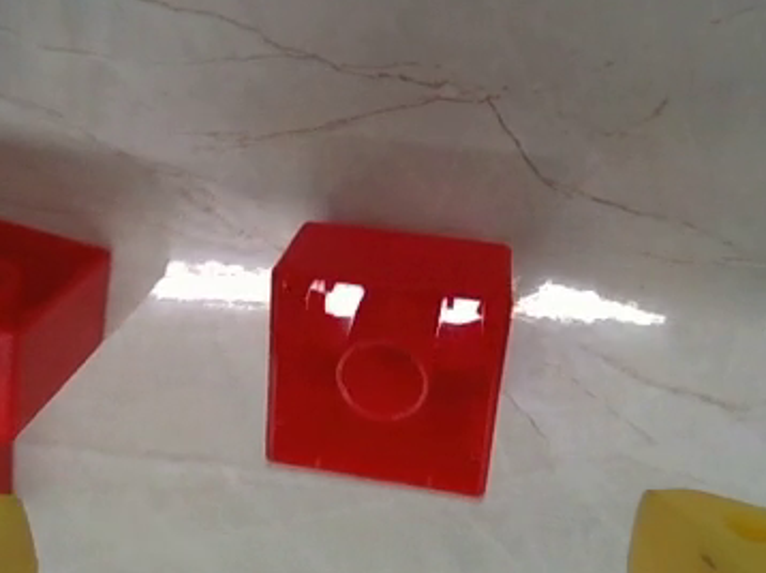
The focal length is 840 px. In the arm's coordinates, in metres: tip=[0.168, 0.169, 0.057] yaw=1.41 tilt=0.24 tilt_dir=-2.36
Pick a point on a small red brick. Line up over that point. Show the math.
Small red brick: pixel (390, 355)
Going straight down, the gripper lands at: (364, 411)
Error right in the image ≈ 0.004 m
Error up in the image ≈ 0.009 m
Image right, in the arm's axes = (cos(yaw), sin(yaw)) = (cos(1.41), sin(1.41)) = (0.160, 0.987)
Image up, in the arm's axes = (-sin(yaw), cos(yaw)) = (-0.987, 0.160)
Move = error right · image right + error up · image up = 0.004 · (0.160, 0.987) + 0.009 · (-0.987, 0.160) = (-0.008, 0.005) m
New position = tip + move = (0.168, 0.169) + (-0.008, 0.005) = (0.160, 0.174) m
Length of the move = √((-0.008)² + 0.005²) = 0.009 m
Lined up to begin with (within 0.02 m)? 0.009 < 0.02, so yes
